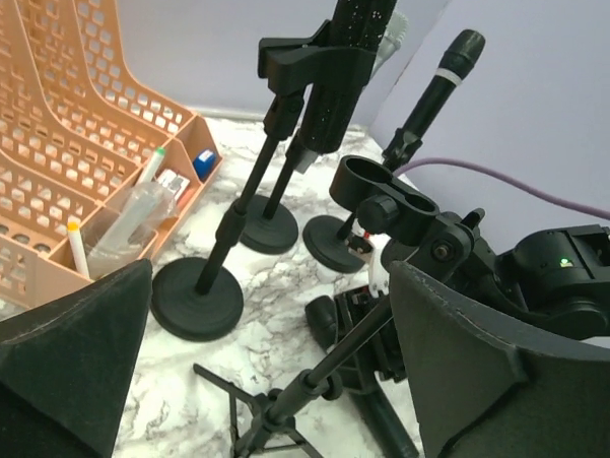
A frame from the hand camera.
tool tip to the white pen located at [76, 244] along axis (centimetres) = 12.6
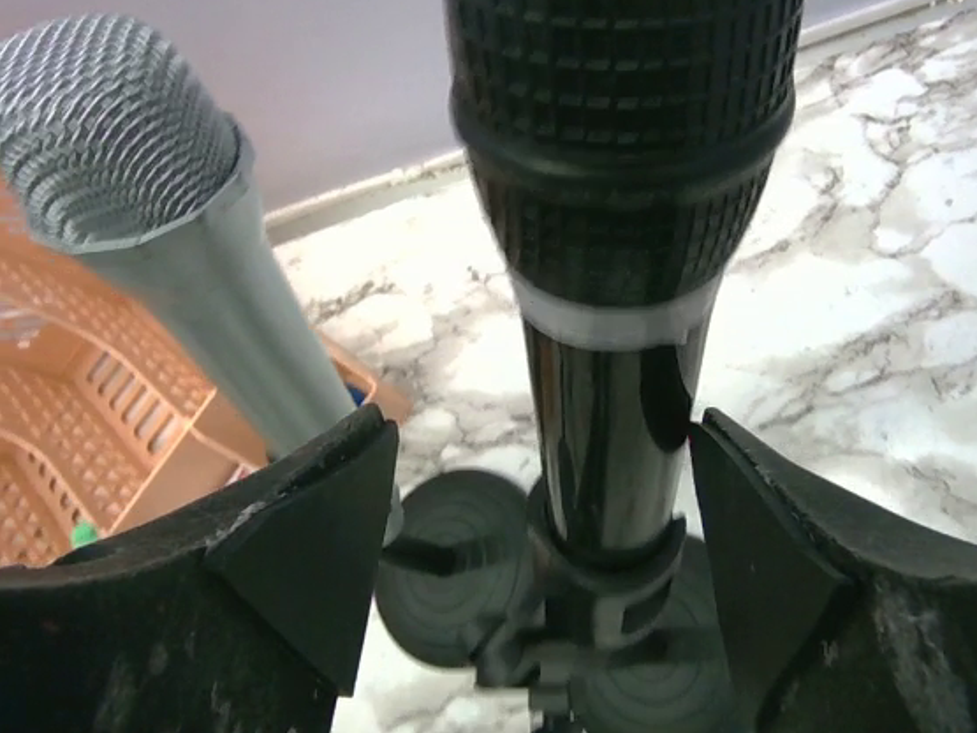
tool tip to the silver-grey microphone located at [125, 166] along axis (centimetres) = 3.2
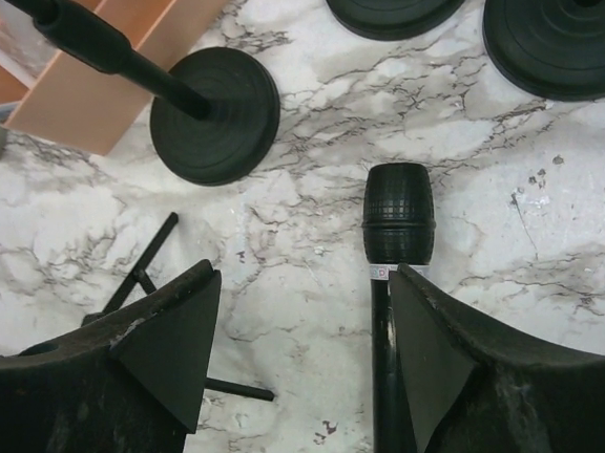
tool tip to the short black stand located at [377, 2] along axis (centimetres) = 21.7
